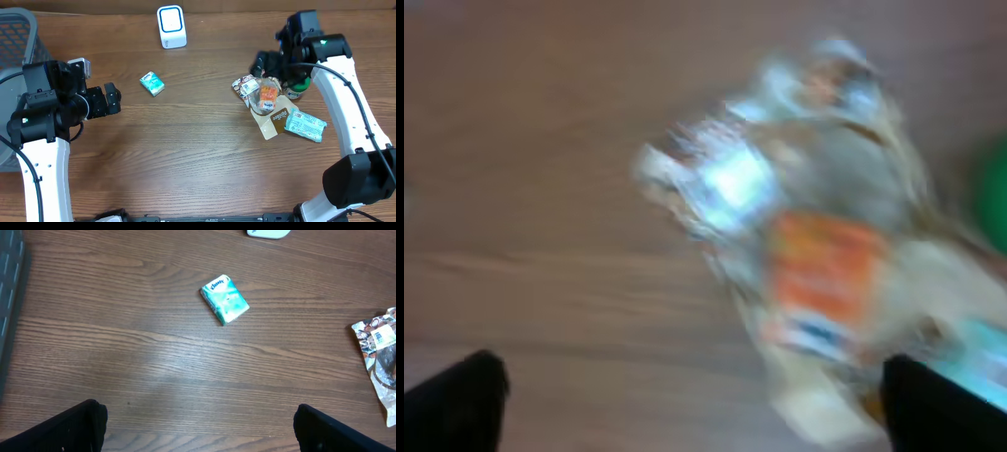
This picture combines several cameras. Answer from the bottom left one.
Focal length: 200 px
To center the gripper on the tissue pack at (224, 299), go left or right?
right
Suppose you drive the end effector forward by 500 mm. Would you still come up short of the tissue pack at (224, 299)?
no
